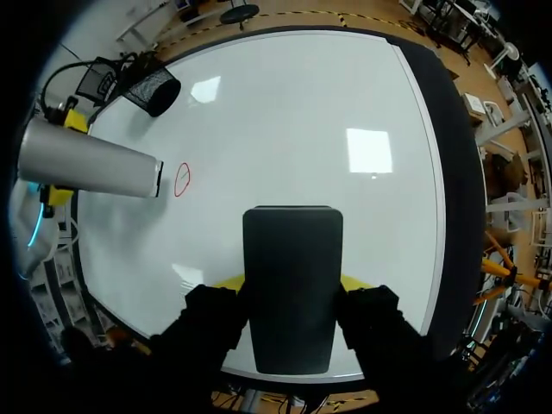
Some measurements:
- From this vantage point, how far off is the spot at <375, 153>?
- 18.9 centimeters
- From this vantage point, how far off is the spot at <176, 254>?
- 21.0 centimeters
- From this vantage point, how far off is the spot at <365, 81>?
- 19.5 centimeters
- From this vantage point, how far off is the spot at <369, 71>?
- 19.5 centimeters
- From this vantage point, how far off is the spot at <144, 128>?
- 23.4 centimeters
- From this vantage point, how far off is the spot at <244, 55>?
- 21.9 centimeters
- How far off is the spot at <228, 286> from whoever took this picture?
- 9.6 centimeters
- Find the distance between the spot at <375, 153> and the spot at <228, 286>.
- 19.9 centimeters
